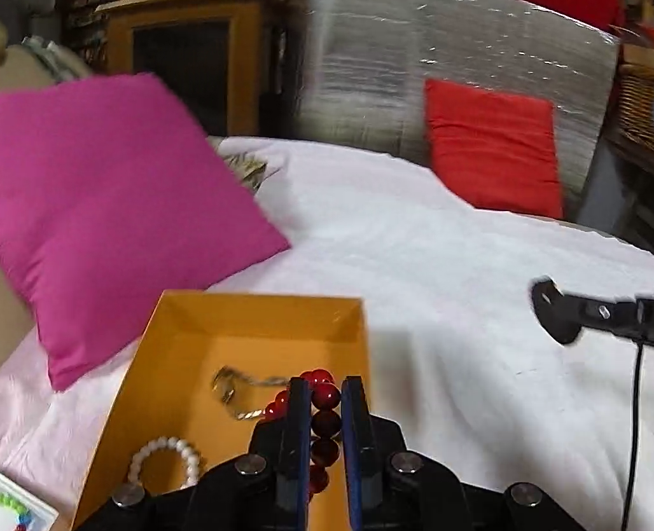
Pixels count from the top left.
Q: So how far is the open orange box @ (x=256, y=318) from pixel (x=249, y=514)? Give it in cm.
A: 31.5 centimetres.
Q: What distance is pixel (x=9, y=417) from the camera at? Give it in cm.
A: 26.3 centimetres.
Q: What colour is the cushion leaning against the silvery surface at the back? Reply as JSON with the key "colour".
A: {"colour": "red"}
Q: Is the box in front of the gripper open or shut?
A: The box is open, with its inside showing.
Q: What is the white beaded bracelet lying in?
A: the orange box
